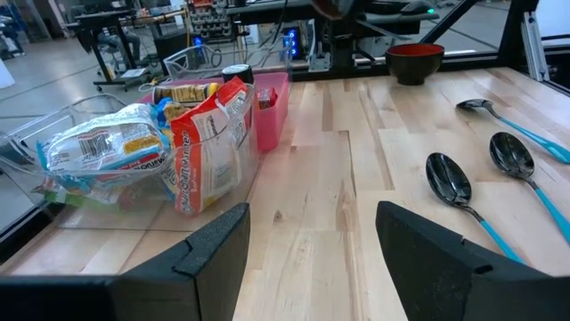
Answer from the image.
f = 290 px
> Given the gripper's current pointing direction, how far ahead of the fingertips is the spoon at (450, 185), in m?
Counting only the direction the gripper points, the spoon at (450, 185) is ahead of the jaw tips by 0.173 metres.
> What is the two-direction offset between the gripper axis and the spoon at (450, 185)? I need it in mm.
The in-plane displacement from the gripper axis to the spoon at (450, 185) amounts to 156 millimetres right and 67 millimetres down.
